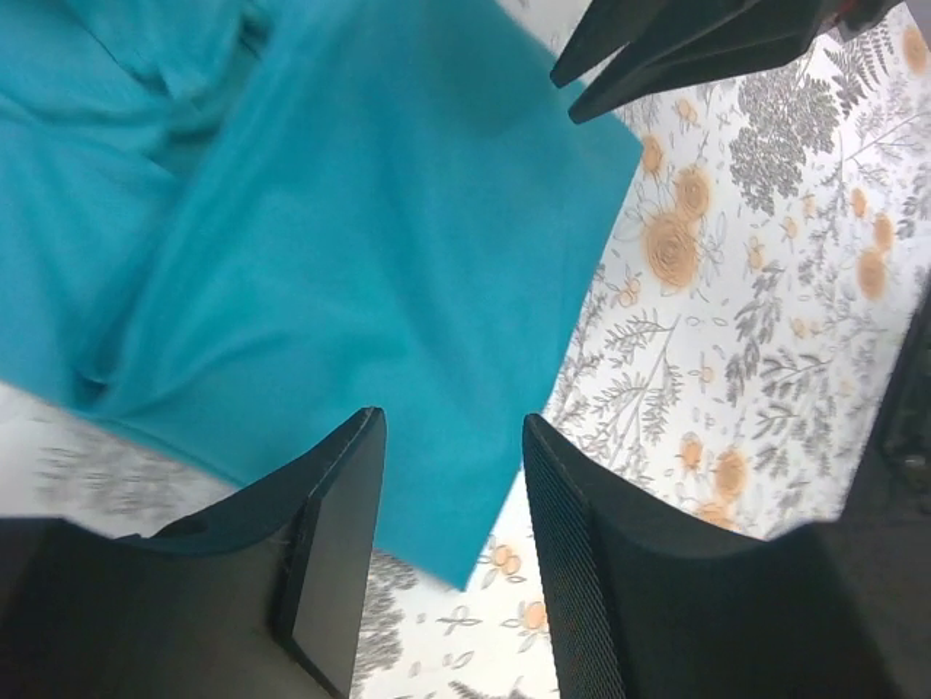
[request] Ignoring left-right and up-down, how far ahead of the fingers along the approach axis is the patterned table cover @ 764,268 in inches? Roughly is fine.
[reply] 8 in
[request] Approach-axis distance from fingertips to the teal cloth @ 306,232, please. In inches, please. Roughly is fine.
[reply] 4 in
[request] Which way must you shift to be aligned with the patterned table cover @ 764,268: left or right?
[reply] right
